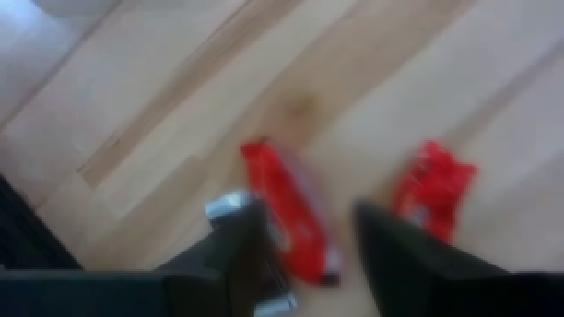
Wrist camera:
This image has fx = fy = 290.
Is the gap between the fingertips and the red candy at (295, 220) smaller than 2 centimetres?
nope
